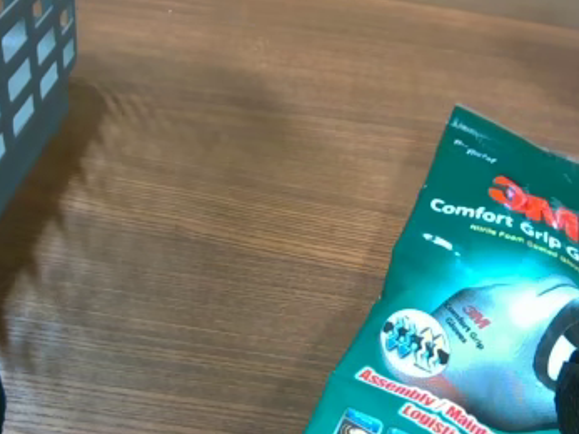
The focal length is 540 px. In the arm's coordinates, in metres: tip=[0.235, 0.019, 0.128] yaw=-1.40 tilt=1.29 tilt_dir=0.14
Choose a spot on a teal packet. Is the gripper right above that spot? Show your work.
Teal packet: pixel (513, 287)
Spot straight below the gripper: below the picture
Error right in the picture ≈ 0.128 m
Error up in the picture ≈ 0.120 m
Picture right, in the arm's axes = (cos(yaw), sin(yaw)) = (cos(-1.40), sin(-1.40)) = (0.170, -0.985)
Picture up, in the arm's axes = (-sin(yaw), cos(yaw)) = (0.985, 0.170)
Move = error right × picture right + error up × picture up = 0.128 × (0.170, -0.985) + 0.120 × (0.985, 0.170) = (0.140, -0.106) m
Target = tip + move = (0.235, 0.019) + (0.140, -0.106) = (0.375, -0.087) m
Length of the move = √(0.140² + (-0.106)²) = 0.176 m
Lined up (within 0.02 m)? 0.176 ≥ 0.02, so no
